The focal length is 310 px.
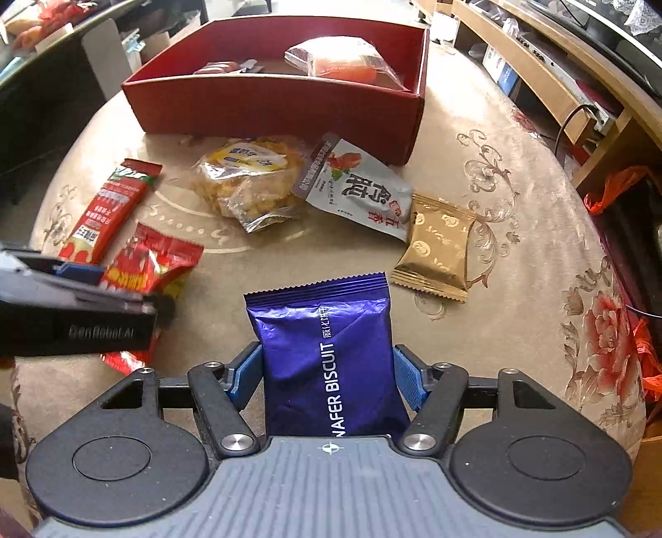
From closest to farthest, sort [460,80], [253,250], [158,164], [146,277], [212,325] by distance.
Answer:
[146,277] < [212,325] < [253,250] < [158,164] < [460,80]

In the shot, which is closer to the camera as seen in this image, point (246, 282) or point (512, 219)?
point (246, 282)

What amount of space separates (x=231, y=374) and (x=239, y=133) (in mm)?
222

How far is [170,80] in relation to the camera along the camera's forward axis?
0.631 feet

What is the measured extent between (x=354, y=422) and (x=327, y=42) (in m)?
0.295

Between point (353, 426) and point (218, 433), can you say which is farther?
point (353, 426)

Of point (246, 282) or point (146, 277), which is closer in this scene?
point (146, 277)

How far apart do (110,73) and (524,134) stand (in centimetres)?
68.3

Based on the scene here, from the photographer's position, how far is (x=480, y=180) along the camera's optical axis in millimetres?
229

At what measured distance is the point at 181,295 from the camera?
0.186m

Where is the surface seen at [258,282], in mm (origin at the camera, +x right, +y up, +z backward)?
(-46, -2, -190)

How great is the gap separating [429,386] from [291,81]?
0.203 m

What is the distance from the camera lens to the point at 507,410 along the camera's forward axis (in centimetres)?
6.3

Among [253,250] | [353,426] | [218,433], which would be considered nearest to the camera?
[218,433]

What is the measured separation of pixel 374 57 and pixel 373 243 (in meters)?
0.172

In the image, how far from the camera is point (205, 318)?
0.180 meters

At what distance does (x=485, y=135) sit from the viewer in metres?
0.254

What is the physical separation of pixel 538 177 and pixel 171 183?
332 mm

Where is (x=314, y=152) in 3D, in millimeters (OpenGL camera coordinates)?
(-12, 87, -198)

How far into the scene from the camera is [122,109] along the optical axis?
0.287 metres

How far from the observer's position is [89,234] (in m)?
0.194

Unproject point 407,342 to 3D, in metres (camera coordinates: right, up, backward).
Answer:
(0.045, -0.037, -0.177)

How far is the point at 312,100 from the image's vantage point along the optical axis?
19.4 centimetres
